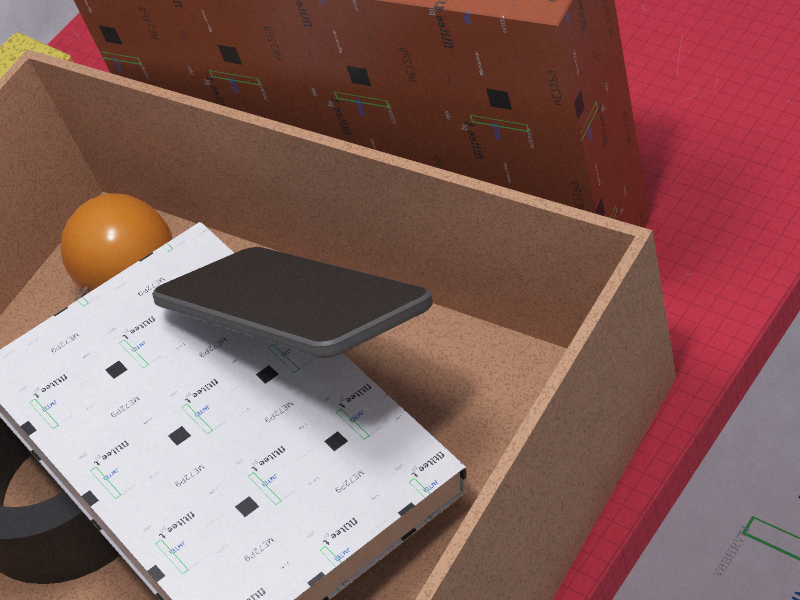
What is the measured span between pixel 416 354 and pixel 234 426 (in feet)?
0.41

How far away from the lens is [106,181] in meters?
0.99

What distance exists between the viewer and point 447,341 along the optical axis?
34.36 inches

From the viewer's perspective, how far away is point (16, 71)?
0.92 m

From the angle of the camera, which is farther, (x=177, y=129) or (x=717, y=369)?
(x=177, y=129)

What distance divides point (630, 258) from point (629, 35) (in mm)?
303

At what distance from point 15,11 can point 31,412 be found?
2.344 ft

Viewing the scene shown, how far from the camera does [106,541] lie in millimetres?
822

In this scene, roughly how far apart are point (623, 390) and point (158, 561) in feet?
0.77

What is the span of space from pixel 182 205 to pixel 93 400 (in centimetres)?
19.3

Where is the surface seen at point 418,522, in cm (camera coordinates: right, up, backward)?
(0.9, -10.9, -77.7)

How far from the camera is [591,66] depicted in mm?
763

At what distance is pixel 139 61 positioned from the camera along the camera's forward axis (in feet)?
2.89

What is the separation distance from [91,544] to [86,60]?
409 millimetres

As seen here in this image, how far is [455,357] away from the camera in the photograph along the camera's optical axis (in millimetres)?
865

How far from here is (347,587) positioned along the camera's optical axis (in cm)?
79.2

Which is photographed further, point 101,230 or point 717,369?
point 101,230

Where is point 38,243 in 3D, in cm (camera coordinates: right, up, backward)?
(-22.1, 3.5, -97.2)

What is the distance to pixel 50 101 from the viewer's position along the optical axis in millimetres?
946

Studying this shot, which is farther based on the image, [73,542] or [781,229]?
[781,229]

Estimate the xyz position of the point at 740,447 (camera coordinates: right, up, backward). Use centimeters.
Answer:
(35.5, -15.4, -166.1)
